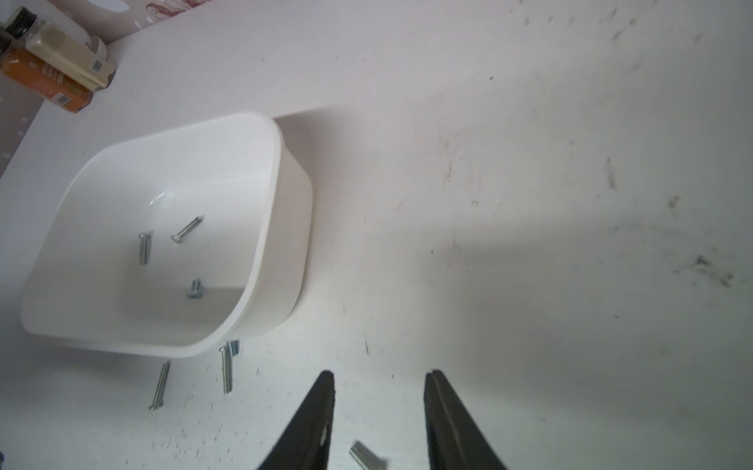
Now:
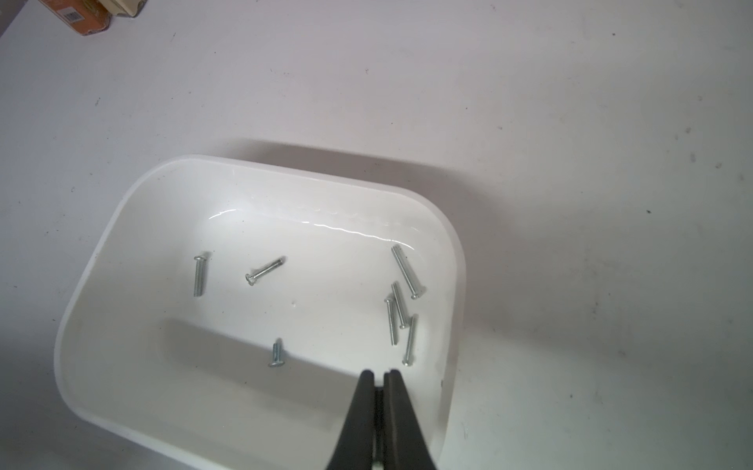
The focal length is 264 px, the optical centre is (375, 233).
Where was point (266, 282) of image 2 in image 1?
[189, 238]
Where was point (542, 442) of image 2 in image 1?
[408, 299]
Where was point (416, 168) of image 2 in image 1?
[299, 116]
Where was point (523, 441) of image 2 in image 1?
[392, 302]
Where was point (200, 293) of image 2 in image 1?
[145, 261]
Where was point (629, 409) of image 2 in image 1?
[484, 248]
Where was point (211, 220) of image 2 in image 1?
[151, 205]
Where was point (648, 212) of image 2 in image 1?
[492, 78]
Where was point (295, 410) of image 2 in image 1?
[211, 328]
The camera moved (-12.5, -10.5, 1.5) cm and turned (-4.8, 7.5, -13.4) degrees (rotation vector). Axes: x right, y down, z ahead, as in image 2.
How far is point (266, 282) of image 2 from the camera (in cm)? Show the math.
Same point in image 1: (189, 238)
Lens distortion: small
Without the rotation = (189, 238) rotated by (4.8, -7.5, 13.4) degrees = (137, 162)
Parallax in x = 137 - 266 = -129 px
Pixels from centre = 137 - 375 = -238 px
Depth = (focal length * move right - pixels from centre * move ahead) / parallax = (264 * (-12.5) - (-238) * 1.5) / (-129) = (-3300 - (-357)) / (-129) = -2943 / (-129) = 22.8 cm
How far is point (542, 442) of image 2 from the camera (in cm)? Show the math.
Same point in image 1: (408, 299)
Lens distortion: small, but non-square pixels can throw off triangulation
Depth by eye ~ 18.1 cm
